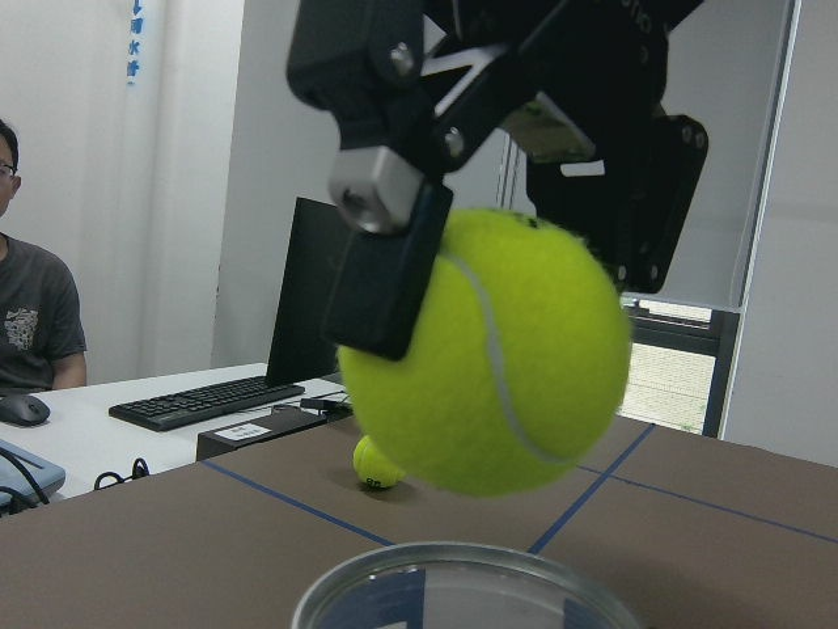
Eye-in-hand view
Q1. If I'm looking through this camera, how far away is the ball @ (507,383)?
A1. approx. 12.2 cm

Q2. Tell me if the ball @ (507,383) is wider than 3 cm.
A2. yep

